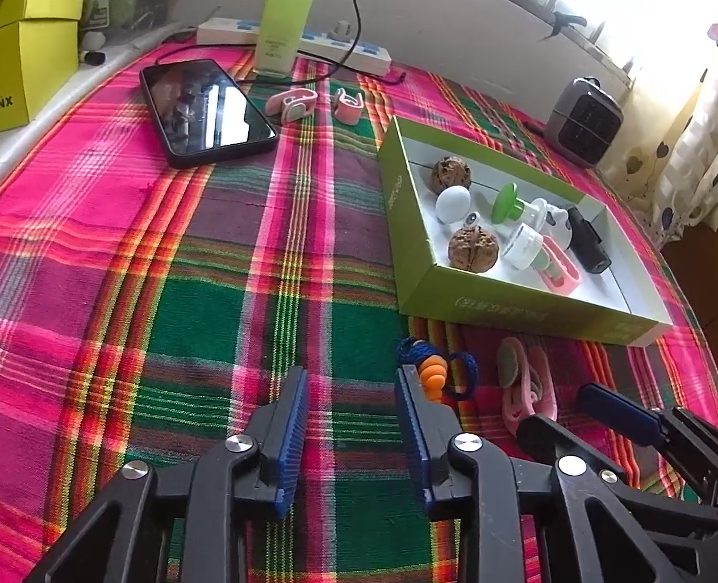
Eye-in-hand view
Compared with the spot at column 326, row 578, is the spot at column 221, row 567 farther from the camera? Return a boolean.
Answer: false
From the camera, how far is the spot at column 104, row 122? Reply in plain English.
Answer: The distance from the camera to the spot at column 104, row 122 is 18.4 centimetres.
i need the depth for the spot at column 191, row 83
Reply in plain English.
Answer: The camera sees the spot at column 191, row 83 at a depth of 22.0 centimetres.
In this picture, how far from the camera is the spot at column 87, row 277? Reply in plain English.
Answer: The scene depth at the spot at column 87, row 277 is 12.1 centimetres.
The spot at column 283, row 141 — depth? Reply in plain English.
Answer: Measured from the camera, the spot at column 283, row 141 is 22.3 centimetres away.
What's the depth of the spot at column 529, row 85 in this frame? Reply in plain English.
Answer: The spot at column 529, row 85 is at a depth of 56.9 centimetres.
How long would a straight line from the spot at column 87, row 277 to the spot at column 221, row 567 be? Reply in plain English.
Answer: Measured point to point, the spot at column 87, row 277 and the spot at column 221, row 567 are 13.7 centimetres apart.
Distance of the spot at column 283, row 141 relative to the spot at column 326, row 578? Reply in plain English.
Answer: distance from the spot at column 326, row 578 to the spot at column 283, row 141 is roughly 24.6 centimetres
